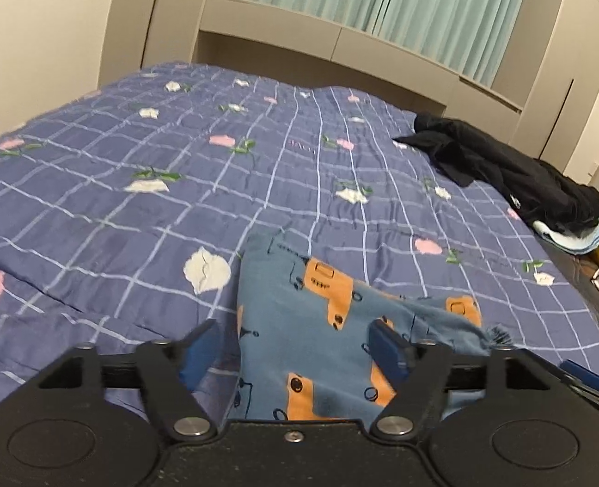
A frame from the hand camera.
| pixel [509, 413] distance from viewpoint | 57 millimeters. |
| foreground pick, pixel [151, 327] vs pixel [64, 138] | Pixel [151, 327]. |
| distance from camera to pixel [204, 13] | 1414 millimeters. |
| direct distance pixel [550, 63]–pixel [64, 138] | 2263 millimeters. |
